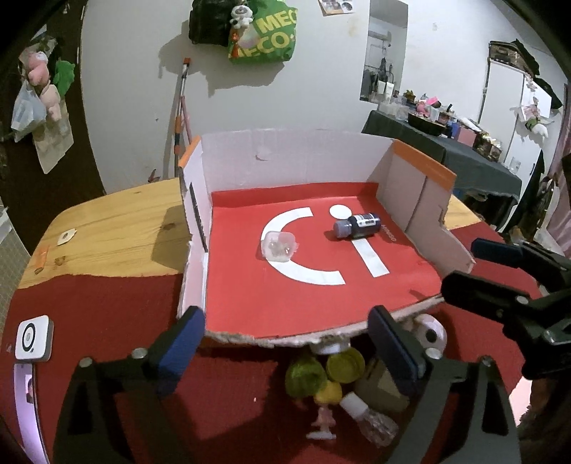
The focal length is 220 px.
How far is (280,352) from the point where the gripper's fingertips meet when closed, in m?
0.061

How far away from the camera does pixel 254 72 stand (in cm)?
89.1

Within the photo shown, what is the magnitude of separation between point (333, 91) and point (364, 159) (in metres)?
1.089

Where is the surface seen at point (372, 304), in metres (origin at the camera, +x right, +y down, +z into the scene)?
(0.083, 0.055, 0.192)

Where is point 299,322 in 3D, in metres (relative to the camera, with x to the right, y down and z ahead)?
(0.012, 0.064, 0.178)

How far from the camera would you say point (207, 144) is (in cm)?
23.4

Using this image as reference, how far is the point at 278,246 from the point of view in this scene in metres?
0.231

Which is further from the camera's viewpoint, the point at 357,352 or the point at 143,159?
the point at 143,159

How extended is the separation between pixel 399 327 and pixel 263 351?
11.7 cm

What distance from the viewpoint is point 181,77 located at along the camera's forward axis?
811mm

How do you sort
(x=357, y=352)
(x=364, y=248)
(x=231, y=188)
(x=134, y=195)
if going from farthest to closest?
(x=134, y=195) > (x=231, y=188) > (x=364, y=248) > (x=357, y=352)

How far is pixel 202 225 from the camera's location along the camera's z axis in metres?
0.218

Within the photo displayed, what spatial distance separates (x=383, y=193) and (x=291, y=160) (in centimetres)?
16.5

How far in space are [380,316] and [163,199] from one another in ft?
1.205

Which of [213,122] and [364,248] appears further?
[213,122]

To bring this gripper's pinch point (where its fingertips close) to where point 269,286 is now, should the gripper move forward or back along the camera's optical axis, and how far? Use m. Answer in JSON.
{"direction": "forward", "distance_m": 0.076}

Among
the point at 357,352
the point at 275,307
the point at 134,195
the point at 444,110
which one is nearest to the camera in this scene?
the point at 357,352

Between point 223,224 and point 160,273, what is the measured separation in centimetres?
10.2

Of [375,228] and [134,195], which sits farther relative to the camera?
[134,195]

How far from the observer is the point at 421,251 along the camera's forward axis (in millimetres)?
253

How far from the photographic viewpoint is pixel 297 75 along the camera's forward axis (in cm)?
93.8

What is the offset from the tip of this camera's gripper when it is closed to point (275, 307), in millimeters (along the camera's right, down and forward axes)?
(-9, 18, 58)

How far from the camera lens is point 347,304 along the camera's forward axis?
19.3cm

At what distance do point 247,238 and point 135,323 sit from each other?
15.8cm

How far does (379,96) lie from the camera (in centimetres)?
106.6

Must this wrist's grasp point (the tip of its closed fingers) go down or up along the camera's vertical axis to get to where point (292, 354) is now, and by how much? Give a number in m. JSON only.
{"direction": "down", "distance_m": 0.052}

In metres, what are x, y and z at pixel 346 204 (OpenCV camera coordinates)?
(0.091, -0.063, 0.315)
